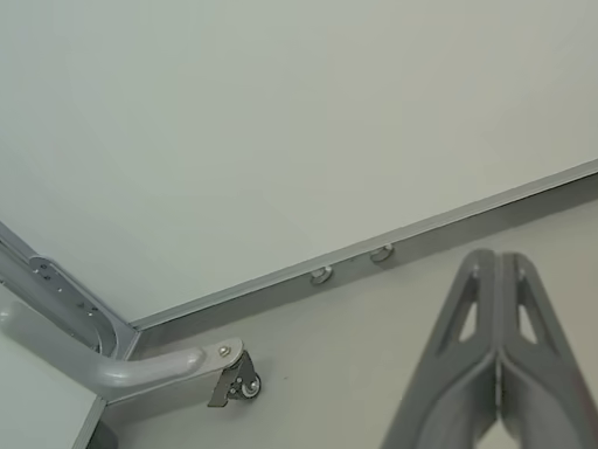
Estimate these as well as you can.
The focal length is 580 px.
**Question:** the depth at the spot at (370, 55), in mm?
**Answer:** about 640 mm

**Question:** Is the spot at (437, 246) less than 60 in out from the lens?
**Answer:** yes

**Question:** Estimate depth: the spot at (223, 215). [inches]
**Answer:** about 32.3 in

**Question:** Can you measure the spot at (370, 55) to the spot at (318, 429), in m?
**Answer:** about 0.449 m

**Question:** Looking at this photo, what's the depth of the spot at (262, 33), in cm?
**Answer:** about 65.1 cm

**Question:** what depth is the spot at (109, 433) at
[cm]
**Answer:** about 92.8 cm

